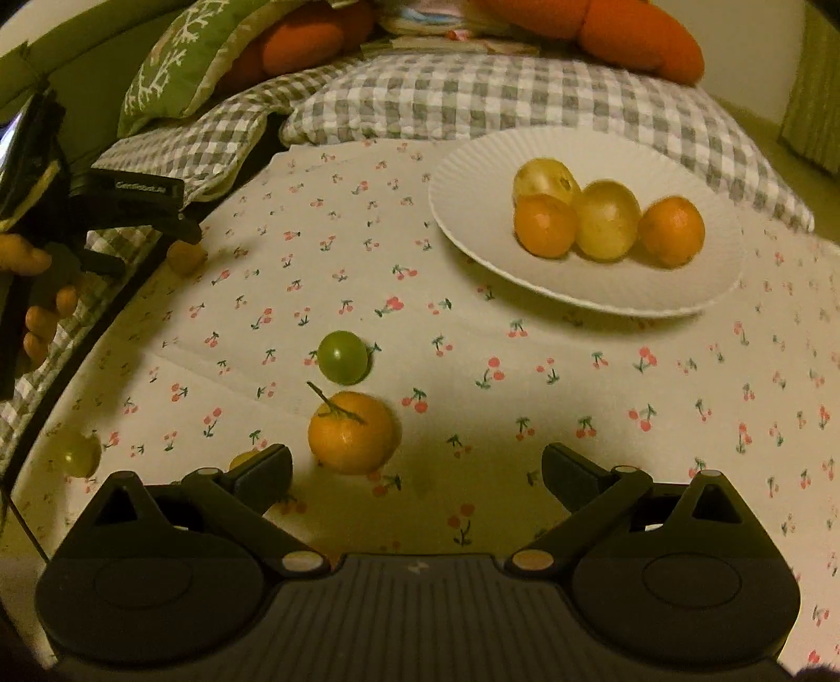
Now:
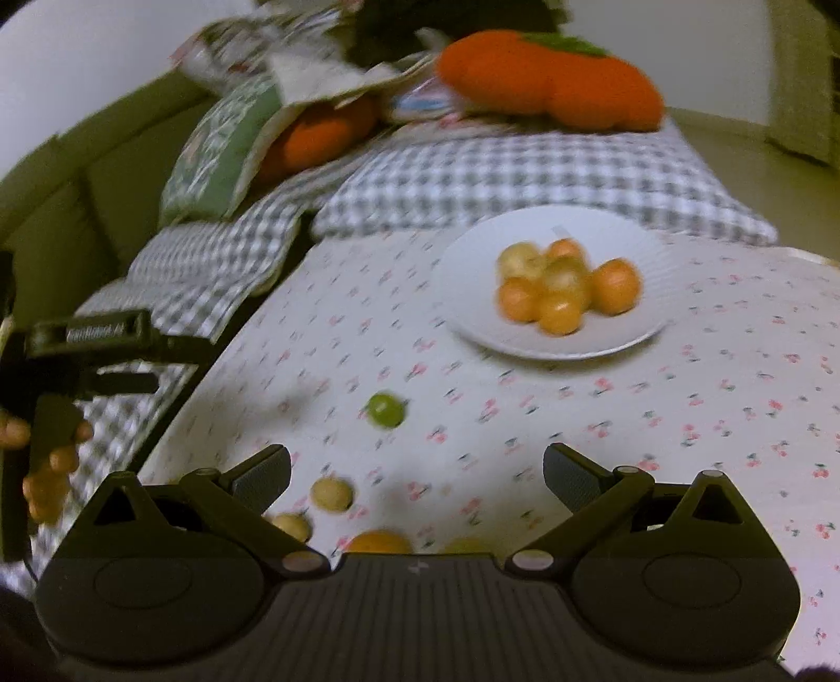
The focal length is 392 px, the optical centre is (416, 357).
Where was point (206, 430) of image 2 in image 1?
[121, 367]
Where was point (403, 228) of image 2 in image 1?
[391, 137]
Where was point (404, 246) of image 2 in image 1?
[390, 155]
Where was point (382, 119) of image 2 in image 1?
[380, 29]
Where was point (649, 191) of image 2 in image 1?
[690, 140]
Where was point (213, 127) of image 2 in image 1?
[186, 21]
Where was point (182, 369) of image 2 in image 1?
[106, 287]
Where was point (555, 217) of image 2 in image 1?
[589, 141]
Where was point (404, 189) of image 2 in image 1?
[397, 93]
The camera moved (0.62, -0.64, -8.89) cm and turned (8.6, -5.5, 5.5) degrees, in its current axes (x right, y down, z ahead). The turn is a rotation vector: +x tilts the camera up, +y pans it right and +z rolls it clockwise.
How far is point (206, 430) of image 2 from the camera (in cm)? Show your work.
Match in image 1: (121, 367)
Lens distortion: too large to triangulate
Depth by eye ≈ 34.8 cm
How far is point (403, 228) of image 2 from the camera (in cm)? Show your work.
Match in image 1: (391, 137)
Lens distortion: too large to triangulate
Depth by eye ≈ 48.8 cm
